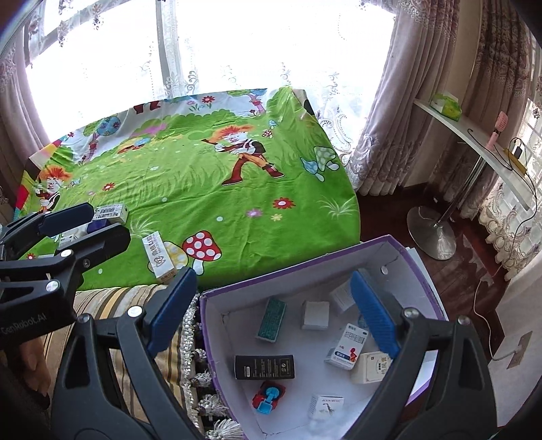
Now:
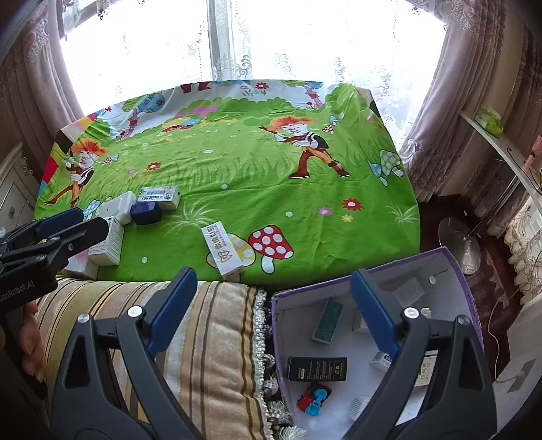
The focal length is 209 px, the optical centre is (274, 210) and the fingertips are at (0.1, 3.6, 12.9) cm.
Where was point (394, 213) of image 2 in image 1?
[328, 207]
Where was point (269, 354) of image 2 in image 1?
[200, 349]
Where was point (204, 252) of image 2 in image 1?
[146, 260]
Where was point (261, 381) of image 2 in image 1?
[187, 371]
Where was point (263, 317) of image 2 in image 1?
[192, 314]
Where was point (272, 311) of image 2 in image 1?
[201, 308]
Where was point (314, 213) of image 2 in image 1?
[243, 216]
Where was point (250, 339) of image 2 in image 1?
[179, 333]
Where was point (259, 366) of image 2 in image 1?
[185, 357]
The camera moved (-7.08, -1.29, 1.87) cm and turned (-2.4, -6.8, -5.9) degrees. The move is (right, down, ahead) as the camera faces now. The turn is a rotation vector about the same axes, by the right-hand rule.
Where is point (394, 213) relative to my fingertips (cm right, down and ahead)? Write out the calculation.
Match in image 1: (328, 207)
Lens distortion: too large to triangulate
Estimated depth ≈ 30.7 cm
Right of the camera ≈ 20.1 cm
Down from the camera ≈ 0.6 cm
From the fingertips = (right, down, depth) - fingertips = (20.1, 0.6, 30.7) - (0.1, 3.6, 12.9) = (20.0, -3.0, 17.8) cm
Between the fingers? no
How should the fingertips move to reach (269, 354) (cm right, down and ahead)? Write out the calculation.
Match in image 1: (200, 349)
Lens distortion: too large to triangulate
Estimated depth ≈ 17.9 cm
Right of the camera ≈ -0.5 cm
Down from the camera ≈ 15.0 cm
From the fingertips = (right, down, depth) - fingertips = (-0.5, 15.0, 17.9) - (0.1, 3.6, 12.9) = (-0.6, 11.4, 5.0) cm
Between the fingers? no
